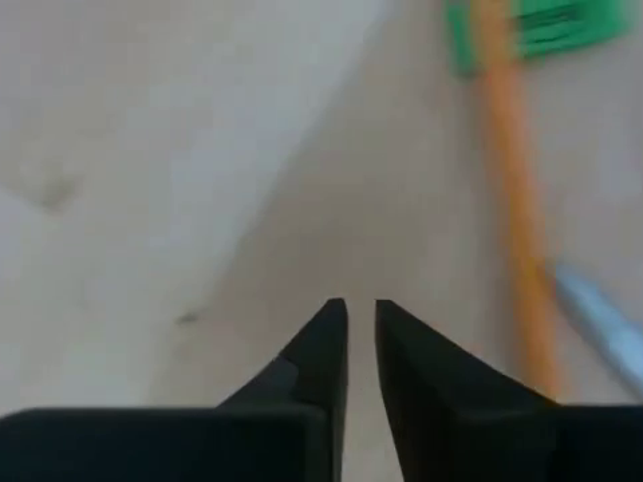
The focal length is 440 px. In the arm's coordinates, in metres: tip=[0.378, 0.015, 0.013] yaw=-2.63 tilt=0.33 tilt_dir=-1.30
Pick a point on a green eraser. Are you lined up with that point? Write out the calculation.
Green eraser: pixel (563, 24)
Going straight down, the gripper lands at: (353, 308)
Error right in the picture: about 0.057 m
Error up in the picture: about 0.079 m
Picture right, in the arm's axes = (cos(yaw), sin(yaw)) = (cos(-2.63), sin(-2.63)) = (-0.872, -0.490)
Picture up, in the arm's axes = (-sin(yaw), cos(yaw)) = (0.490, -0.872)
Move = error right * picture right + error up * picture up = 0.057 * (-0.872, -0.490) + 0.079 * (0.490, -0.872) = (-0.011, -0.097) m
Target = tip + move = (0.378, 0.015) + (-0.011, -0.097) = (0.367, -0.082) m
Length of the move = sqrt((-0.011)^2 + (-0.097)^2) = 0.098 m
Lined up (within 0.02 m)? 0.098 >= 0.02, so no
